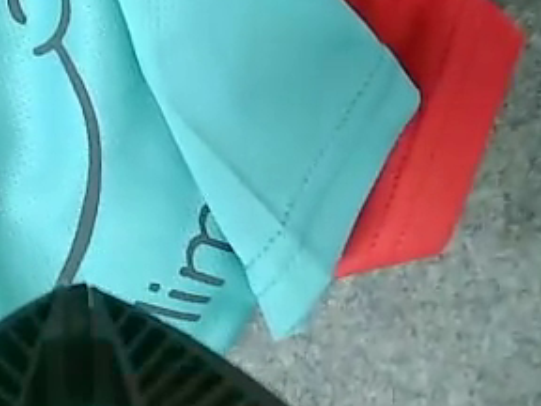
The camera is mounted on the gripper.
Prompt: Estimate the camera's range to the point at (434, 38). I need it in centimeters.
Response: 21.1 centimeters.

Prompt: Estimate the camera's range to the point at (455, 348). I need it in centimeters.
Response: 24.1 centimeters.

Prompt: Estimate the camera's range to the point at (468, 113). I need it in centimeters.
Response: 21.5 centimeters.

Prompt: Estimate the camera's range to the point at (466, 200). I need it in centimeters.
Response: 23.3 centimeters.

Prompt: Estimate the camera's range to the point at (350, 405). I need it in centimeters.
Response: 24.1 centimeters.

